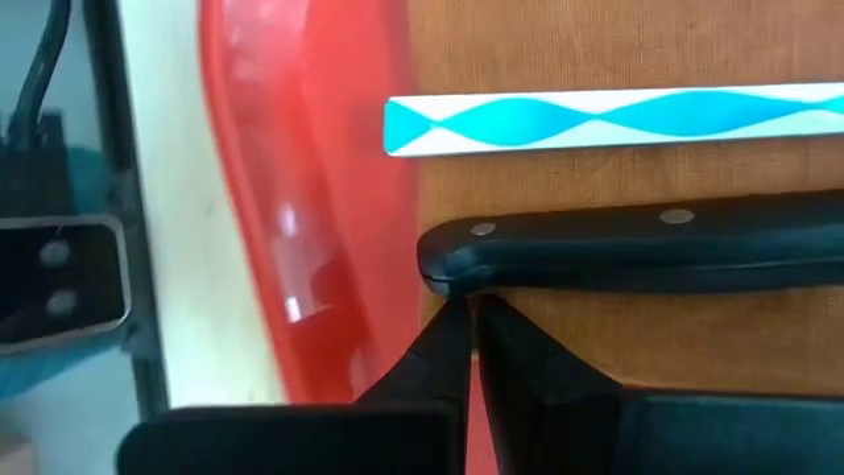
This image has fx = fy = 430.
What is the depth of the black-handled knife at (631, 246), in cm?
8.7
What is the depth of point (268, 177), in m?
0.14
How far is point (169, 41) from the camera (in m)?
0.15
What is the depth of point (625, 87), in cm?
9.0
